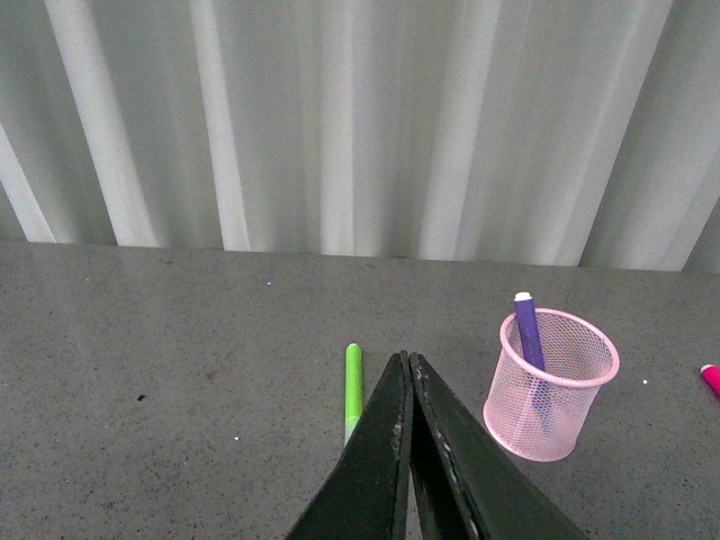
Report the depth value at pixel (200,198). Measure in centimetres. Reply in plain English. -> The depth is 66 cm.
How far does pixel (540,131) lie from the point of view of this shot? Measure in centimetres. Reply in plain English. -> 59 cm or so.
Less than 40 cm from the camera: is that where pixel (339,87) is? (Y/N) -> N
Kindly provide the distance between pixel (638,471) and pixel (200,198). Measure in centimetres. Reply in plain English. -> 61 cm
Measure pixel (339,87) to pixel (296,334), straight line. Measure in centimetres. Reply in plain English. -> Just about 29 cm.
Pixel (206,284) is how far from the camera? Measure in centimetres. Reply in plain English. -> Somewhere near 59 cm.
